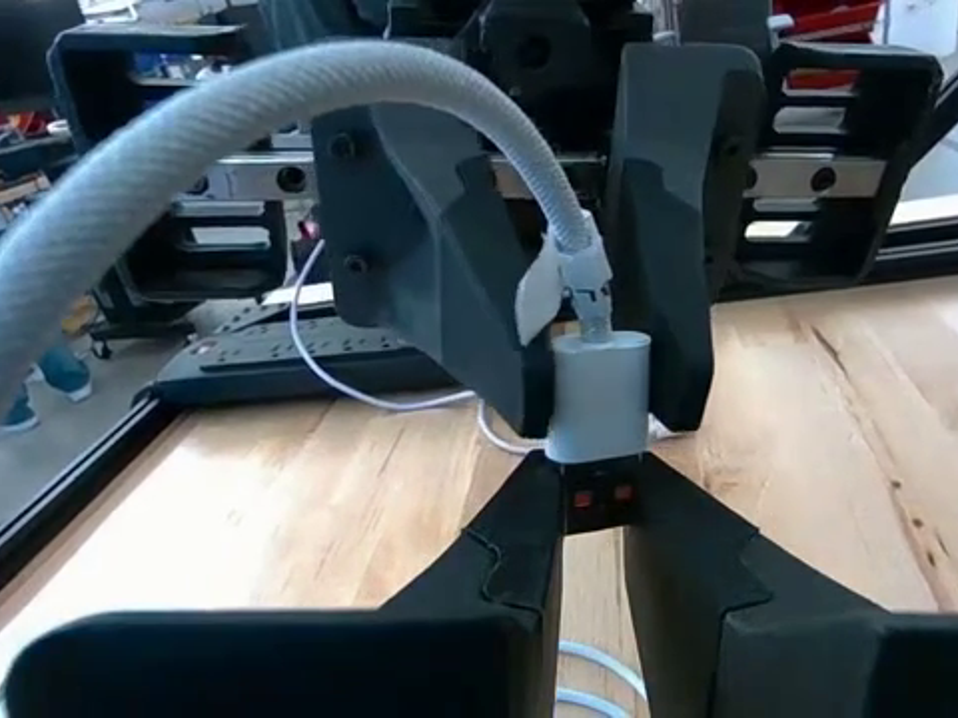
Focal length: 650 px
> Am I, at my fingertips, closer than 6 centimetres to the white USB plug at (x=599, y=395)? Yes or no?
Yes.
